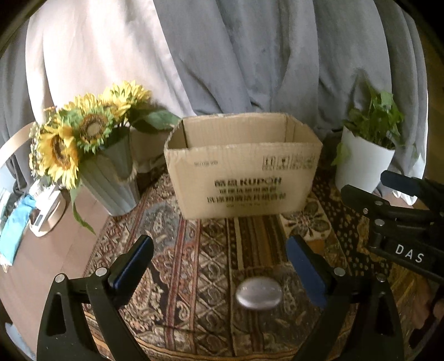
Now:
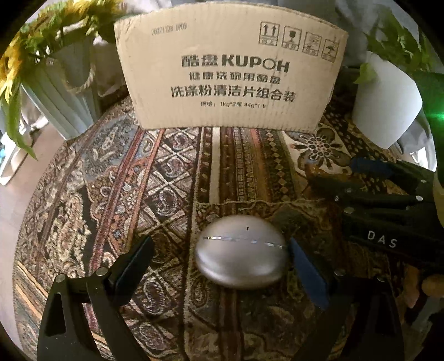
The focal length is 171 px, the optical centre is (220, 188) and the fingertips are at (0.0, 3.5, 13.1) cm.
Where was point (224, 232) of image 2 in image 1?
[248, 285]
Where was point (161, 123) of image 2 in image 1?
[198, 215]
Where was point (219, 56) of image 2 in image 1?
[238, 180]
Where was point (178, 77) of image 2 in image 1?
[212, 192]
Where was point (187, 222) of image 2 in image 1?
[227, 281]
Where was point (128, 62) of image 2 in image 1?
[177, 179]
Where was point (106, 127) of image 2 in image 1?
[150, 212]
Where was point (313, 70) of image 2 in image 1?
[297, 177]
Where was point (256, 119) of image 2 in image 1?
[262, 210]
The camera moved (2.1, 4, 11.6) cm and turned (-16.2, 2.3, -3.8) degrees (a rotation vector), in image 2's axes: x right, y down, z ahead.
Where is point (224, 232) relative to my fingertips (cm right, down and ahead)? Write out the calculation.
In image 1: (248, 285)
Lens distortion: too large to triangulate
Estimated depth ≈ 10.1 cm
Right of the camera = (x - centre x) * depth / focal length = (224 - 220) * 10.1 / 171 = 0.2 cm
Down from the camera = (y - centre y) * depth / focal length = (232 - 188) * 10.1 / 171 = 2.6 cm
From the fingertips = (right, down, depth) - fingertips = (0.2, 2.6, 10.1) - (0.0, 3.5, 13.1) = (0.2, -0.9, -3.0) cm
Between the fingers? maybe
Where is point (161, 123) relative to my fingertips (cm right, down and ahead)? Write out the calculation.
In image 1: (198, 215)
Lens distortion: too large to triangulate
Estimated depth ≈ 18.9 cm
Right of the camera ≈ -7.2 cm
Down from the camera ≈ -7.9 cm
From the fingertips = (right, down, depth) - fingertips = (-7.2, -7.9, 18.9) - (0.0, 3.5, 13.1) = (-7.2, -11.4, 5.8) cm
Between the fingers? no
